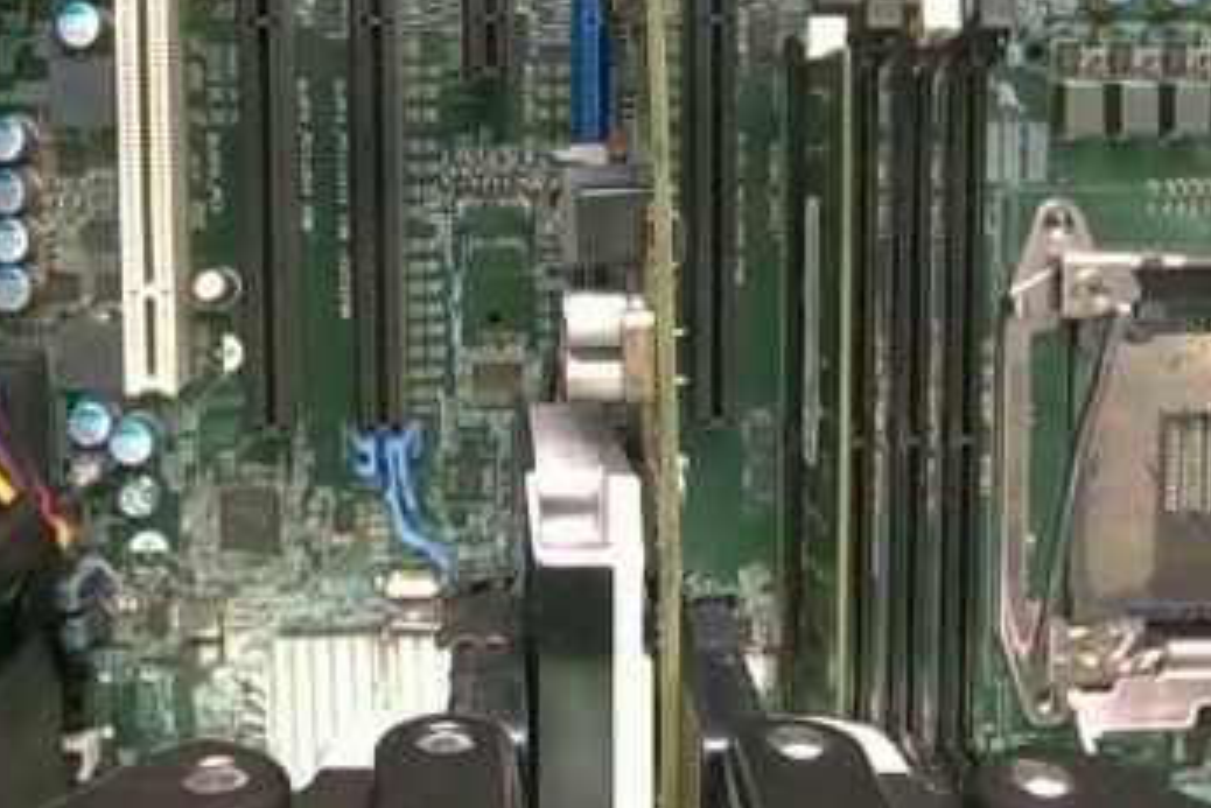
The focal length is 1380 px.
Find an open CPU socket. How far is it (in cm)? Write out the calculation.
Location: (1202, 470)
Edge pixels: (1195, 250), (1195, 718)
Span in the image = 718 − 250 = 468 px
Physical span ≈ 8.8 cm
Depth = focal length × physical span / span in the image = 1380 × 8.8 / 468 = 25.9 cm
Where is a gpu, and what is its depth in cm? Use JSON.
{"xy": [589, 645], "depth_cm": 13.3}
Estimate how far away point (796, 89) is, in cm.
25.2
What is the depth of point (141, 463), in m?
0.259
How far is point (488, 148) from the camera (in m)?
0.257
